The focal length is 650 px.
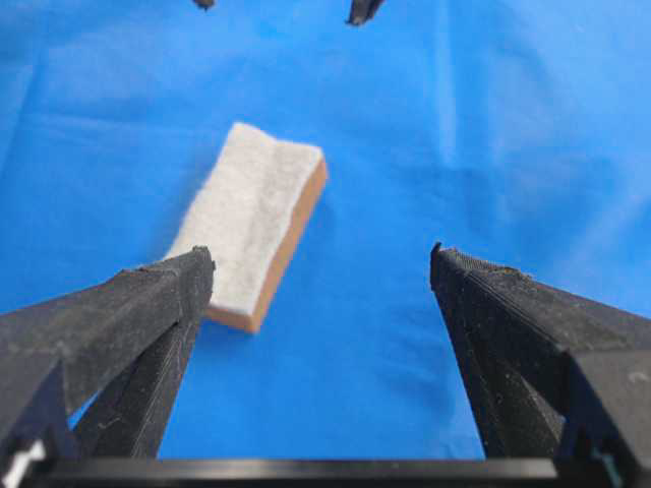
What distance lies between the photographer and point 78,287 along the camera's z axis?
1.122 feet

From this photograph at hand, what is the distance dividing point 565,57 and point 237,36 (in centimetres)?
21.8

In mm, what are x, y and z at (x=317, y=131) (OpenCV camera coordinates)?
(2, -66, 393)

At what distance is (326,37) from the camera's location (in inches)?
16.81

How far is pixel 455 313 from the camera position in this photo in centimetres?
14.7

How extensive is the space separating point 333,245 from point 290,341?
6.0 centimetres

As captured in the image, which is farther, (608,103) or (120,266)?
(608,103)

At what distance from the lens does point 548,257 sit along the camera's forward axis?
1.182 ft

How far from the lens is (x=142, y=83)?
1.316 ft

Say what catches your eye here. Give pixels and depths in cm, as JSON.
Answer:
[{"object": "sponge", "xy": [255, 218], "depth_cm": 33.4}]

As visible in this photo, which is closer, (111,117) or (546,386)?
(546,386)

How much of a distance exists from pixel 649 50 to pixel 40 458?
470 millimetres

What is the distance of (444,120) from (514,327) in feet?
1.007

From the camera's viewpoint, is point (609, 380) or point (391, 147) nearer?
point (609, 380)

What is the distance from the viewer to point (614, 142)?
0.399 metres

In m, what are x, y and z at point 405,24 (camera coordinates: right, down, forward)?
(0.062, -0.145, 0.436)

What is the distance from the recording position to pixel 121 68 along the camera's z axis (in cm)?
40.5

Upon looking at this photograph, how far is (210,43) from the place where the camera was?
418mm
